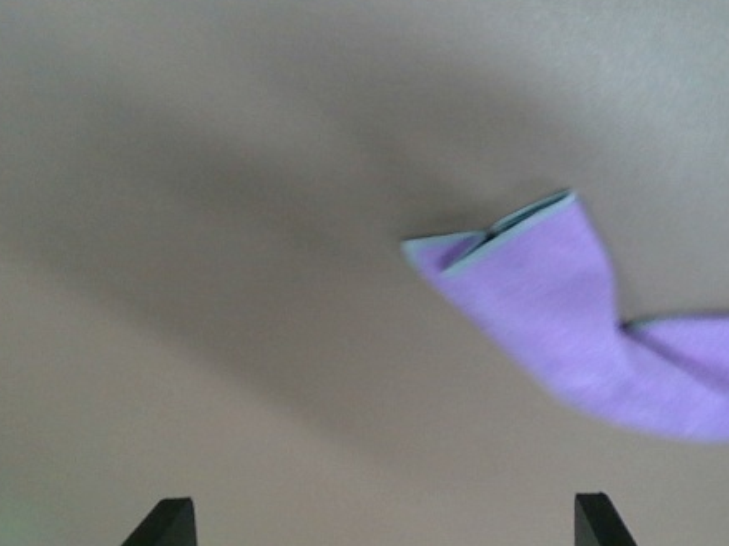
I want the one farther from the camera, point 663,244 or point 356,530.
point 356,530
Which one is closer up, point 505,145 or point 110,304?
point 505,145
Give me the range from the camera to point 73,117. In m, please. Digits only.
0.435
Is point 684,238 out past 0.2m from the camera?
yes
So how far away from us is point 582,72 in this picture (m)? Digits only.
0.347
